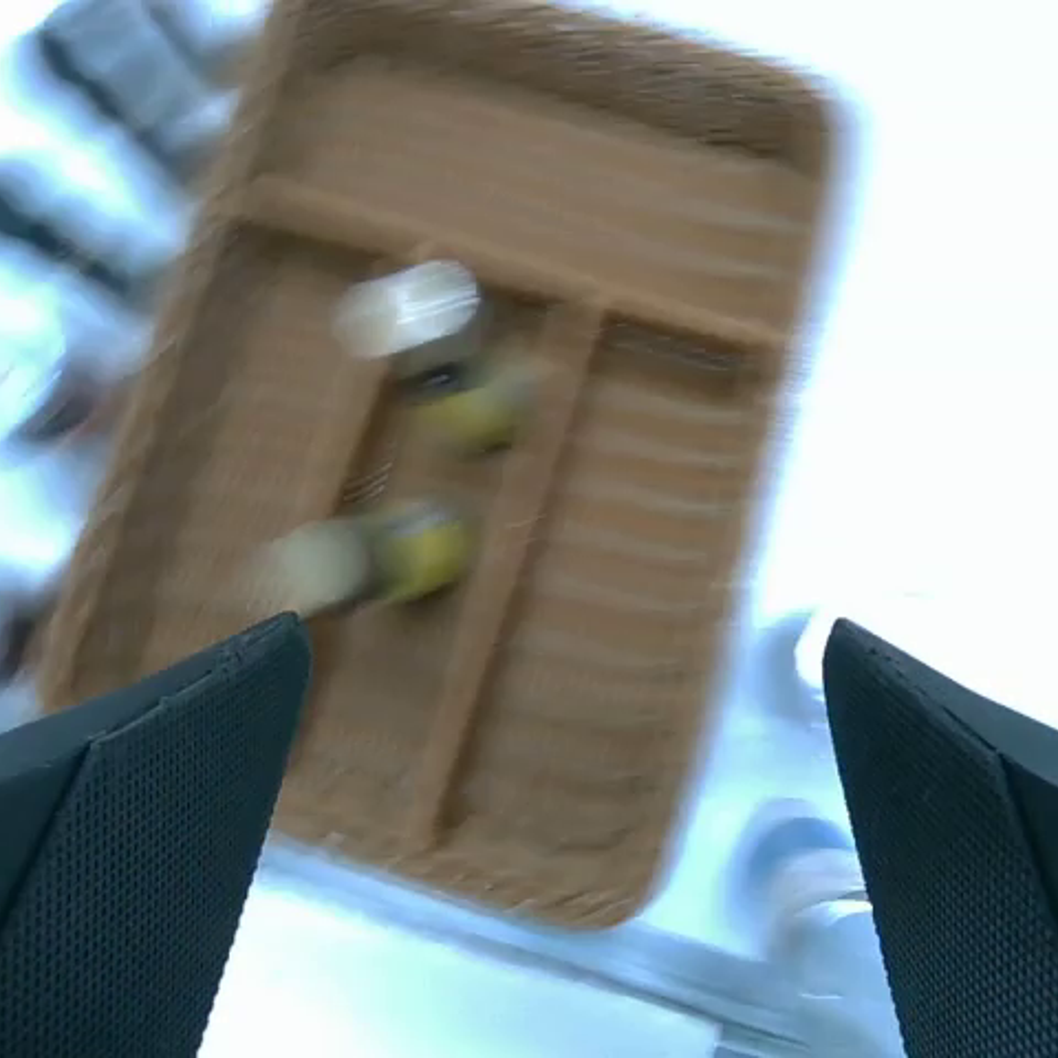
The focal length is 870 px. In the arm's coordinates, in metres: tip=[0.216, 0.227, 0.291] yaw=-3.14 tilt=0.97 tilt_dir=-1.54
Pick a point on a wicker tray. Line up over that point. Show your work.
Wicker tray: pixel (622, 177)
Where the gripper would land: (612, 620)
Error right in the image ≈ 0.004 m
Error up in the image ≈ 0.223 m
Image right, in the arm's axes = (cos(yaw), sin(yaw)) = (cos(-3.14), sin(-3.14)) = (-1.000, -0.002)
Image up, in the arm's axes = (-sin(yaw), cos(yaw)) = (0.002, -1.000)
Move = error right * image right + error up * image up = 0.004 * (-1.000, -0.002) + 0.223 * (0.002, -1.000) = (-0.004, -0.223) m
Target = tip + move = (0.216, 0.227) + (-0.004, -0.223) = (0.212, 0.004) m
Length of the move = sqrt((-0.004)^2 + (-0.223)^2) = 0.223 m
Lined up before the move (within 0.02 m)? 0.223 >= 0.02, so no
